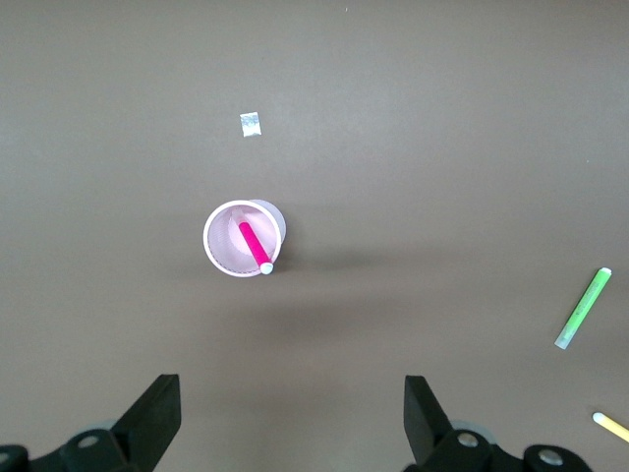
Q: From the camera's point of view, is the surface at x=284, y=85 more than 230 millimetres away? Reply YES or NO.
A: YES
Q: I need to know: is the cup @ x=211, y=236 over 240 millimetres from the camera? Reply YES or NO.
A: YES
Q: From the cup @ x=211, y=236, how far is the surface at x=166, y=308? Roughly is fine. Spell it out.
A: one hundred seventy-four millimetres
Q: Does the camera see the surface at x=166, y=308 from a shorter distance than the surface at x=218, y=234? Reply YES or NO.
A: NO
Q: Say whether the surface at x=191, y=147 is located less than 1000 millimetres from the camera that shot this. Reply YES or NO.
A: YES
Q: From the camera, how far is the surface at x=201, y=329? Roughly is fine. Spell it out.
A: five hundred sixty-four millimetres
